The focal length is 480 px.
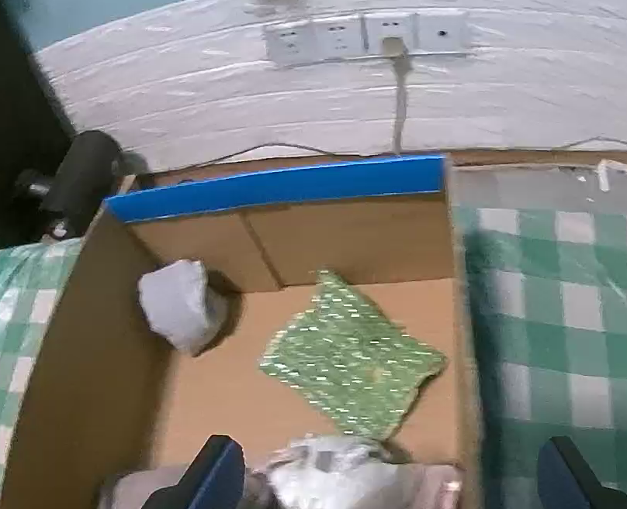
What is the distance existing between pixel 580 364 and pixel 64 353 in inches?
12.50

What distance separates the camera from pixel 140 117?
36.96 inches

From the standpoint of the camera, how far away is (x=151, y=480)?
0.826 ft

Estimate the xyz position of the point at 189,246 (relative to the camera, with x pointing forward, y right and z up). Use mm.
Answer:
(327, -87, 7)

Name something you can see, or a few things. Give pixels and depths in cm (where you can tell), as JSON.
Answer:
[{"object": "green patterned cloth", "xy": [352, 366], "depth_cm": 28.4}, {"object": "open cardboard box", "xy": [461, 351]}, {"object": "grey sock ball", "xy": [181, 304], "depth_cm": 31.3}]

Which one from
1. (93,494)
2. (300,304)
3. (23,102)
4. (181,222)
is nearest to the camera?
(93,494)

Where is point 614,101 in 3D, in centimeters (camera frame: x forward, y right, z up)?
(73.6, 54.6, 31.1)

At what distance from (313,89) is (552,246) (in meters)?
0.641

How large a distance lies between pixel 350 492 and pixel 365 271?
0.526ft

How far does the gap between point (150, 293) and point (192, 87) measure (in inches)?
26.56

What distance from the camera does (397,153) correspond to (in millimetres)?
940

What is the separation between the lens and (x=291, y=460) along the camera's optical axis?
8.88 inches

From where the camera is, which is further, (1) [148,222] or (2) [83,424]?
(1) [148,222]

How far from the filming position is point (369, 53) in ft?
2.529

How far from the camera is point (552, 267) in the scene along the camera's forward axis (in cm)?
30.3

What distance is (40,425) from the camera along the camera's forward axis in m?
0.223

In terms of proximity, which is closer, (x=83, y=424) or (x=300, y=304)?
(x=83, y=424)

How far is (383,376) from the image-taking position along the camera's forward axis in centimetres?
27.6
